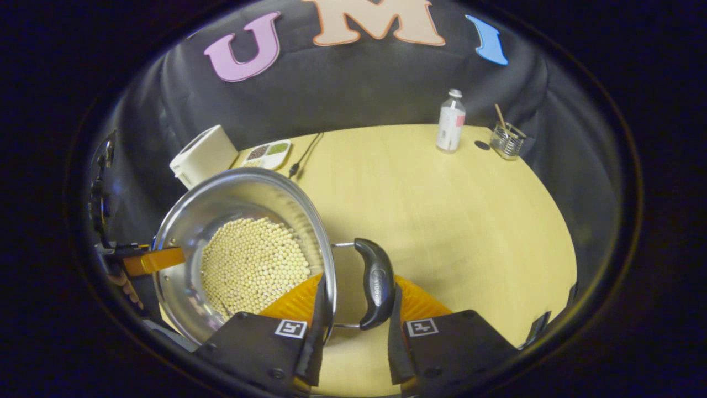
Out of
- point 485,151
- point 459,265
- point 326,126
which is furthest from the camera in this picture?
point 326,126

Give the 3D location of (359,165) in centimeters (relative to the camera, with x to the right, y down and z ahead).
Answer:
(1.2, -10.6, 41.4)

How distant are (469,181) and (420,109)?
1.055 feet

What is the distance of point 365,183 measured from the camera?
14.70 inches

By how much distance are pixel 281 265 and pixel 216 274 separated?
0.367ft

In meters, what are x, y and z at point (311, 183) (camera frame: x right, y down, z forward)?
(-0.098, -0.053, 0.392)

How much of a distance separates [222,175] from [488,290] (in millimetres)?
441

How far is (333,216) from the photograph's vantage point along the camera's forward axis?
1.083ft

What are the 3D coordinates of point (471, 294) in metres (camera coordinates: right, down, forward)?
(0.185, 0.163, 0.200)

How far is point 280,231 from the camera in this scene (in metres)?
0.211

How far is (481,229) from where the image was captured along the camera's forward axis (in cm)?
26.9

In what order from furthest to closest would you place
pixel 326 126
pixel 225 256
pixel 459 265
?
1. pixel 326 126
2. pixel 459 265
3. pixel 225 256

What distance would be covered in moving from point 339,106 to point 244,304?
1.884 feet

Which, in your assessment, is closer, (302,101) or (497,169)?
(497,169)

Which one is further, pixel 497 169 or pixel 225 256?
pixel 497 169

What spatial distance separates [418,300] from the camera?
0.093 metres

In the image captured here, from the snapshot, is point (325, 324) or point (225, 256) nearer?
point (325, 324)

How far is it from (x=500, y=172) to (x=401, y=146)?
0.969ft

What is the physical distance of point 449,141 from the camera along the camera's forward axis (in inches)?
14.86

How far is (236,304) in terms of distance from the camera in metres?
0.148

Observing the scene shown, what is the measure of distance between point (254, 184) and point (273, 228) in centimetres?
7.0

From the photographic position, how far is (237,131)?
0.470m

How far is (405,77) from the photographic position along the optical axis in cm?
37.0
